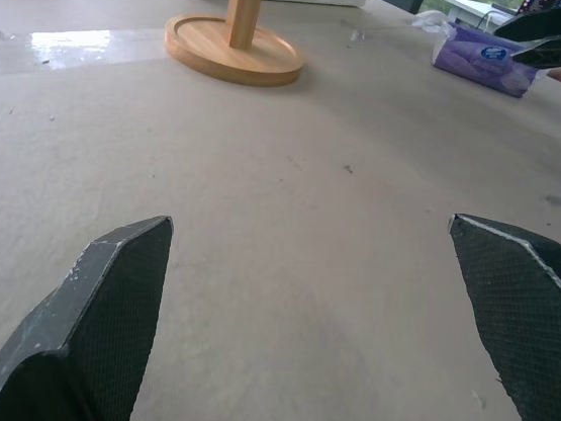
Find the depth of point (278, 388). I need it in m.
0.138

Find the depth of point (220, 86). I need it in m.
0.310

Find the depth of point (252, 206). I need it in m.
0.209

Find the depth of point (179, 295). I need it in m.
0.154

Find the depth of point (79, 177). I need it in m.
0.189

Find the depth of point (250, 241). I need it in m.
0.188

